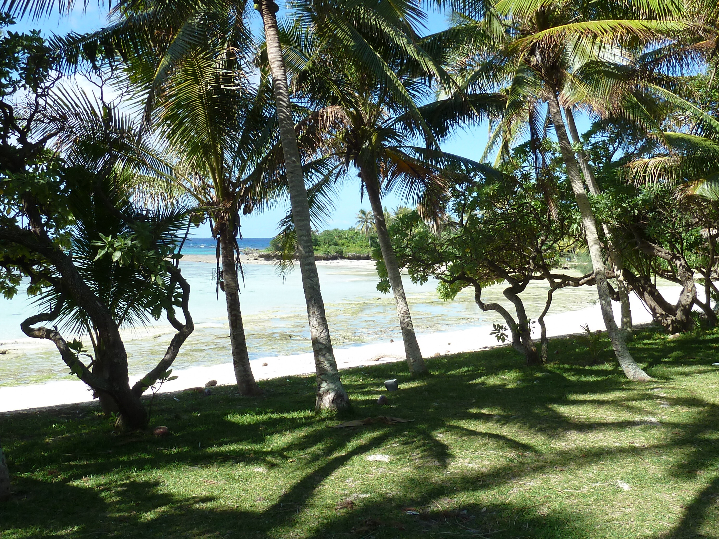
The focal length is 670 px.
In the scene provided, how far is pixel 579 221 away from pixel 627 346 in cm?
254

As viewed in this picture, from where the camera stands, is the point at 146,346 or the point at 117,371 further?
the point at 146,346

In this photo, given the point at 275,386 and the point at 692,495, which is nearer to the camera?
the point at 692,495

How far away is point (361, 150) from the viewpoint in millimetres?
11615

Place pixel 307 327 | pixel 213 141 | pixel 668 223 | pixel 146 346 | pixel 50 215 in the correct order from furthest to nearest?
pixel 307 327
pixel 146 346
pixel 668 223
pixel 213 141
pixel 50 215

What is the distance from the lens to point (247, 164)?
10.6 m

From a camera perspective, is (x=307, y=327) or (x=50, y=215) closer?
(x=50, y=215)

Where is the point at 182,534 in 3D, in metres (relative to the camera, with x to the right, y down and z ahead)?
(-1.38, 2.05, 5.31)

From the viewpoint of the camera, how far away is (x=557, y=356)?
44.7ft

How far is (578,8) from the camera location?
10243 mm

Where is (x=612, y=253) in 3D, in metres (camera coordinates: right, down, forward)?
(5.45, -0.36, 14.41)

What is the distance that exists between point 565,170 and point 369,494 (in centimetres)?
960

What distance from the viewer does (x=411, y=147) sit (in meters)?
11.6

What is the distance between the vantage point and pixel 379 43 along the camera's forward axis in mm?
10714

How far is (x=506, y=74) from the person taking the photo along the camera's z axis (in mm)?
11387

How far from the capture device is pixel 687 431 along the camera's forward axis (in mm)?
7491

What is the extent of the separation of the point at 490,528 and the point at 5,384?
1475 centimetres

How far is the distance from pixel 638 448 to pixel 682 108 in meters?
8.23

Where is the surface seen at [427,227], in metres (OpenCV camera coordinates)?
(1.43, -0.88, 13.97)

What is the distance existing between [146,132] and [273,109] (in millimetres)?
2258

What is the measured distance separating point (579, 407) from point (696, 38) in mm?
5579

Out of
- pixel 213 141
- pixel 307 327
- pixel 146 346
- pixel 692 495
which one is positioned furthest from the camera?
pixel 307 327

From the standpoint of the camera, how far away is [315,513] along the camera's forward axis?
566cm
